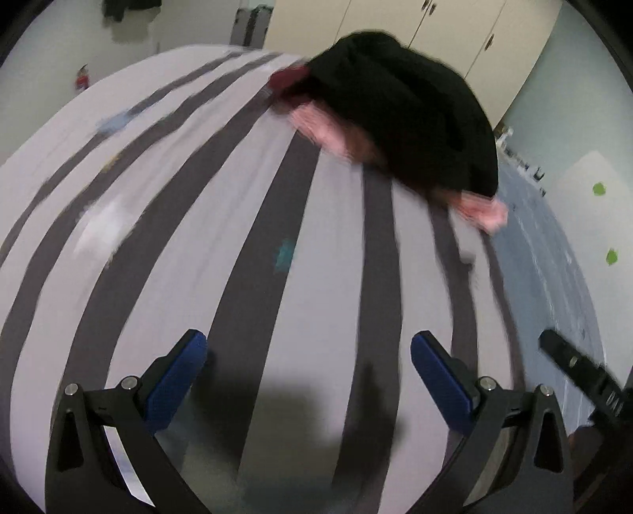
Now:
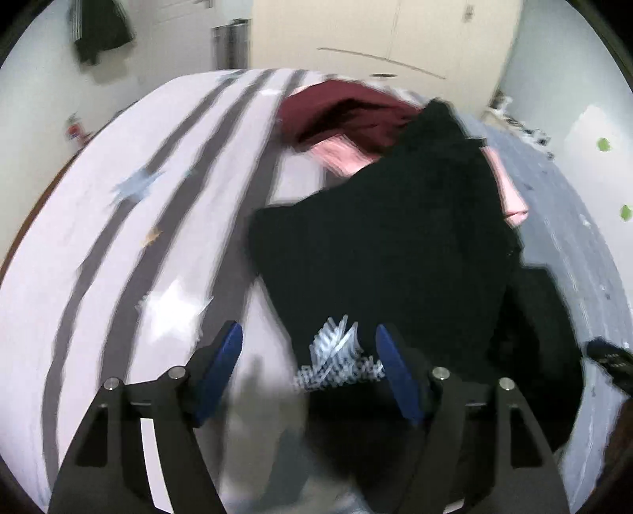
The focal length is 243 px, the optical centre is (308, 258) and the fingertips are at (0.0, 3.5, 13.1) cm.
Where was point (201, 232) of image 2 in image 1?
[156, 164]
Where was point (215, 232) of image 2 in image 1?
[170, 164]
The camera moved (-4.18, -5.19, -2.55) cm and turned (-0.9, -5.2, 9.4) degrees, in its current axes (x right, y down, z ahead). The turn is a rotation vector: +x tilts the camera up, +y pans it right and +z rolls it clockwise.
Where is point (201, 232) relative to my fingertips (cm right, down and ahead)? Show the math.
Match in image 1: (156, 164)
Lens distortion: too large to triangulate
Depth ≈ 25.4 cm
Right of the camera ≈ -12.1 cm
Down from the camera ≈ -2.9 cm
From the fingertips = (right, down, depth) - fingertips = (-12.1, -2.9, 25.4) - (0.0, 3.5, 13.1) = (-12.1, -6.4, 12.3) cm
Between the fingers? no
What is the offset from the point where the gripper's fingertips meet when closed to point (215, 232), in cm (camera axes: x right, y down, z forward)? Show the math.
Match in image 1: (170, 164)
Lens distortion: too large to triangulate
Depth ≈ 25.7 cm
Right of the camera ≈ -10.5 cm
Down from the camera ≈ -2.9 cm
From the fingertips = (right, down, depth) - fingertips = (-10.5, -2.9, 25.7) - (0.0, 3.5, 13.1) = (-10.5, -6.4, 12.6) cm
Between the fingers? no
